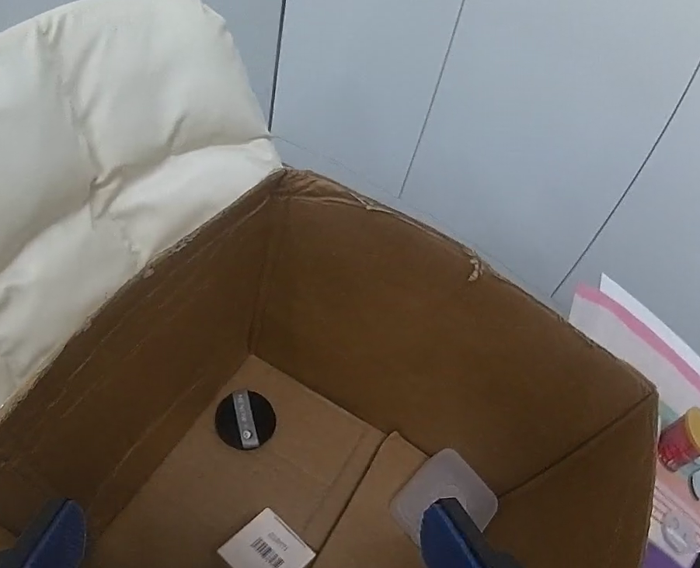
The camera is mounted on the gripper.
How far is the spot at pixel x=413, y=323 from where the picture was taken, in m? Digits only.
0.331
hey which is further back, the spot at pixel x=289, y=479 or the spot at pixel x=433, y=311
spot at pixel x=289, y=479
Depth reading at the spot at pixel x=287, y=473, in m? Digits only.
0.370
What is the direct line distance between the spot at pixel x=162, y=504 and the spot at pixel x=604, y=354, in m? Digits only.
0.340
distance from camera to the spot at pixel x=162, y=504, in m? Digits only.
0.324
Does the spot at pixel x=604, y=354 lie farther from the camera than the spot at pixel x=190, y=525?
no
